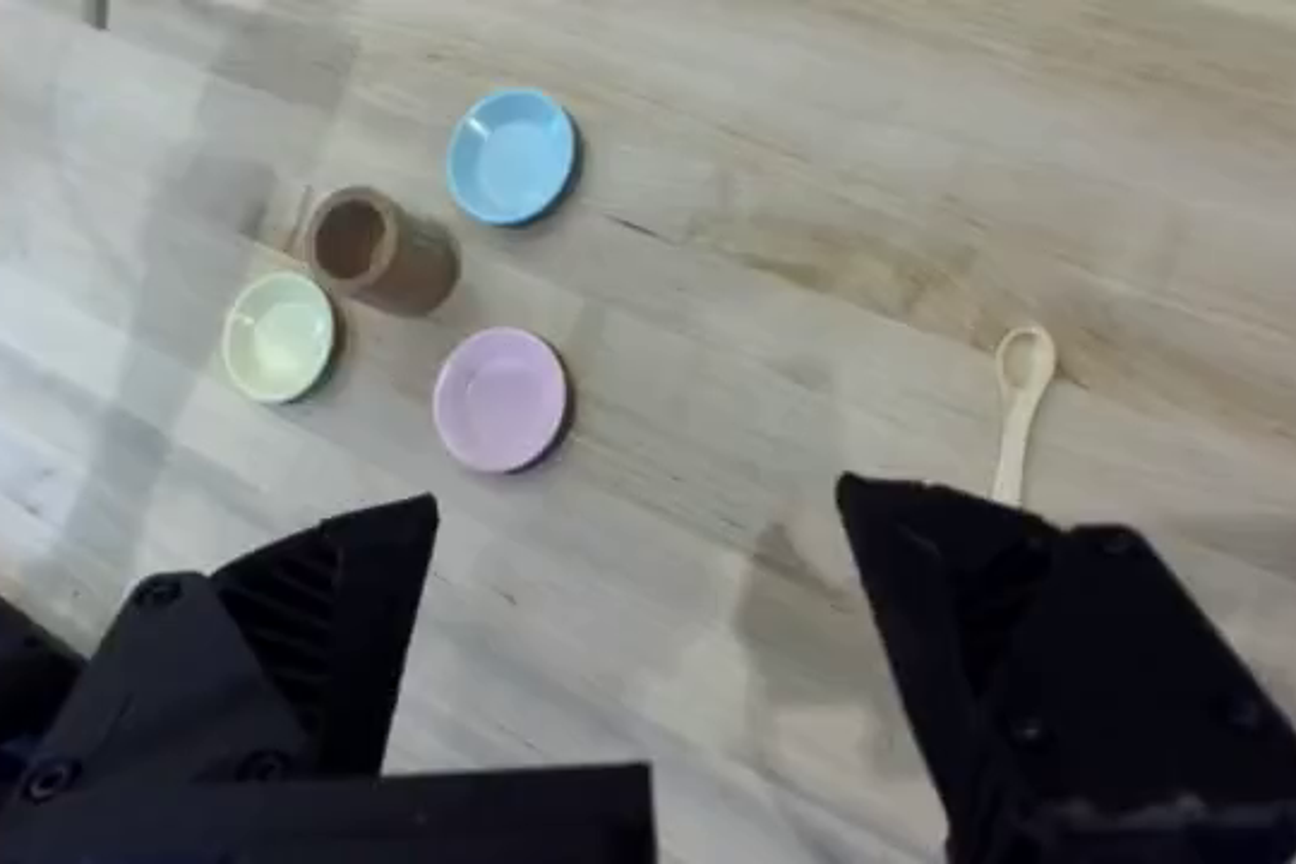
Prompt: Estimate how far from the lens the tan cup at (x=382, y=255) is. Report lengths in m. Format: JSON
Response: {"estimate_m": 0.45}

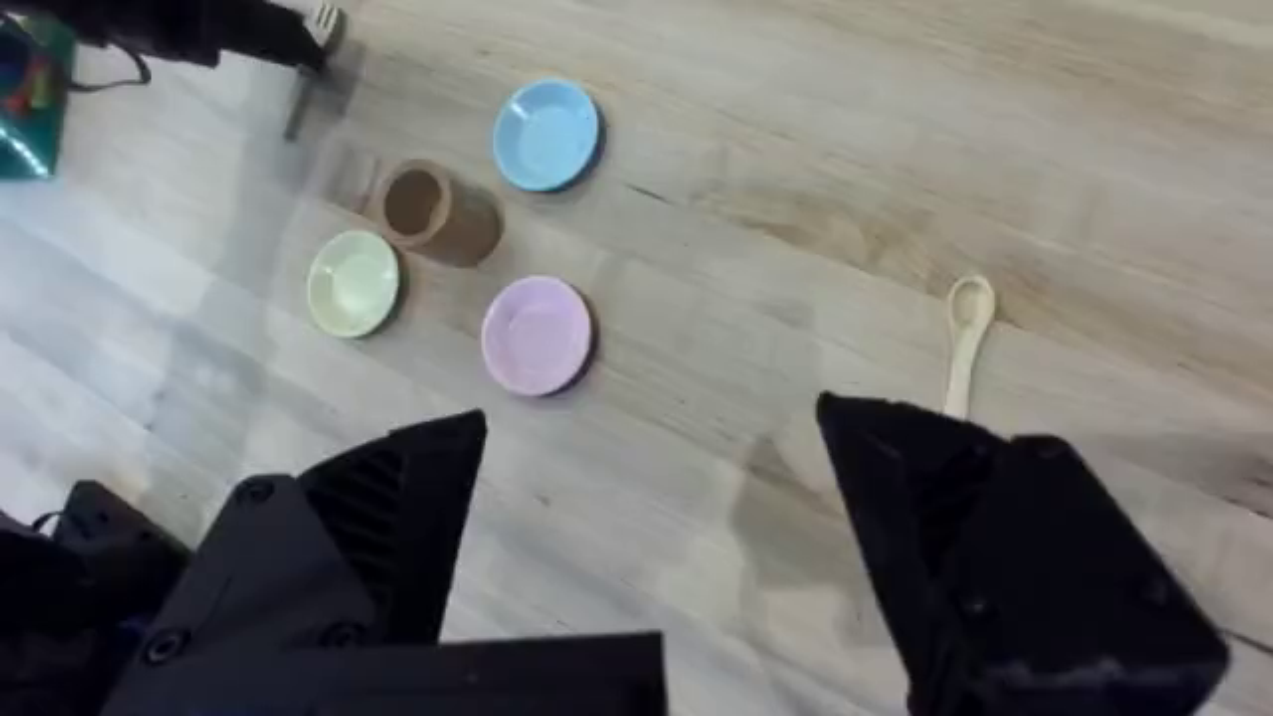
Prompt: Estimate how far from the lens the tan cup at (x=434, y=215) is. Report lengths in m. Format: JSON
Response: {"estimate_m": 0.49}

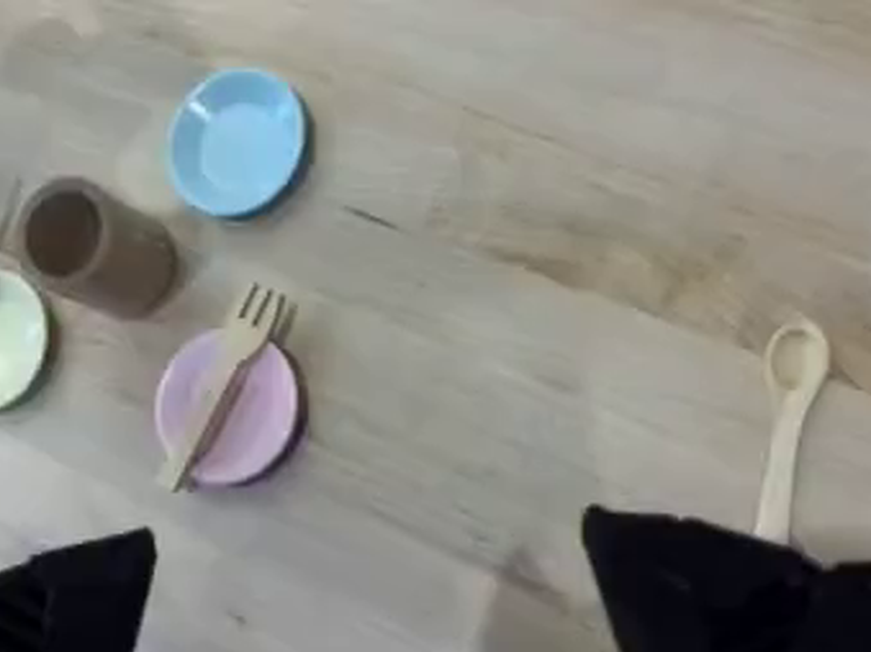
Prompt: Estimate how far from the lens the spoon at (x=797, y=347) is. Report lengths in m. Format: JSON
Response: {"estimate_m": 0.40}

